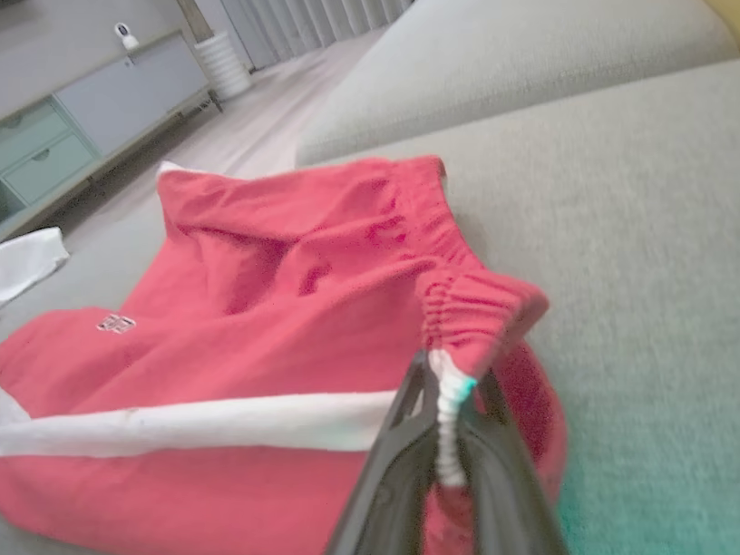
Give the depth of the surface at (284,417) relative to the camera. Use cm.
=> Approx. 13.5 centimetres
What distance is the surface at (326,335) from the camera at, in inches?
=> Approx. 5.6 inches
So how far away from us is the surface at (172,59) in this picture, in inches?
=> Approx. 113.9 inches
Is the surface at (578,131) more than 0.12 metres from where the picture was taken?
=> Yes
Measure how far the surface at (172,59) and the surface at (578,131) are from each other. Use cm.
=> Approx. 314.1 centimetres
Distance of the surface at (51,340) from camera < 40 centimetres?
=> Yes
